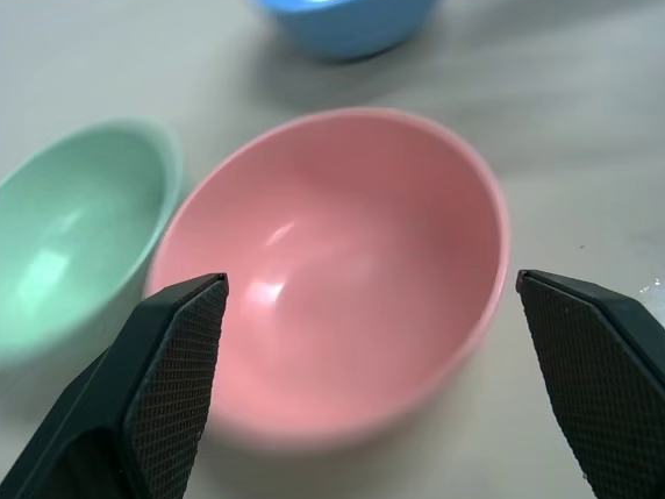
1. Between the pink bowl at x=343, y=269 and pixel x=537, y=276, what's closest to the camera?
pixel x=537, y=276
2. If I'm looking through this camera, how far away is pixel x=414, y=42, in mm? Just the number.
290
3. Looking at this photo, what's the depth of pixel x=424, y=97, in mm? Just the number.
262
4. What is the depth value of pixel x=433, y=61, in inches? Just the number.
10.9
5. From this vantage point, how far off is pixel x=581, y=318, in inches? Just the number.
3.0
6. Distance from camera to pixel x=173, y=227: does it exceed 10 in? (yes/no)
No
